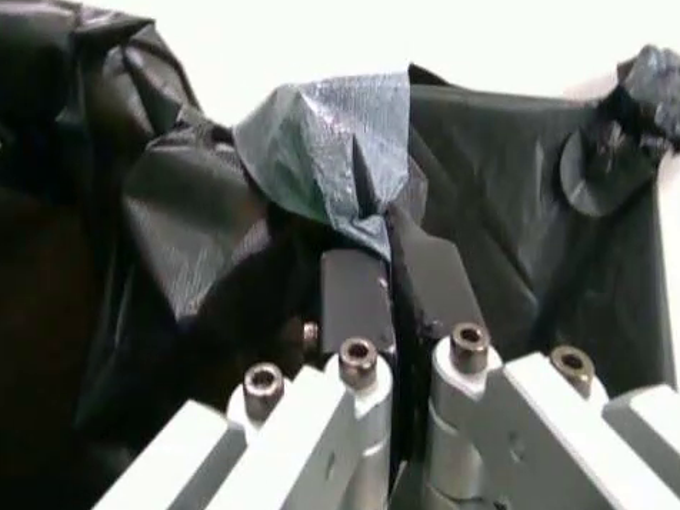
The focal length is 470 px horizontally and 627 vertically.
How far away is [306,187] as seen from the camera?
0.131 m

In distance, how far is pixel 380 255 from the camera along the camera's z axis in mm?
123

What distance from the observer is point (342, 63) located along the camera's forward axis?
47.0cm

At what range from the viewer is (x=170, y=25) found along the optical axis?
1.755ft

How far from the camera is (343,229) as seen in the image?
0.416 ft

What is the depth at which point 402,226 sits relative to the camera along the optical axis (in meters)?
0.128
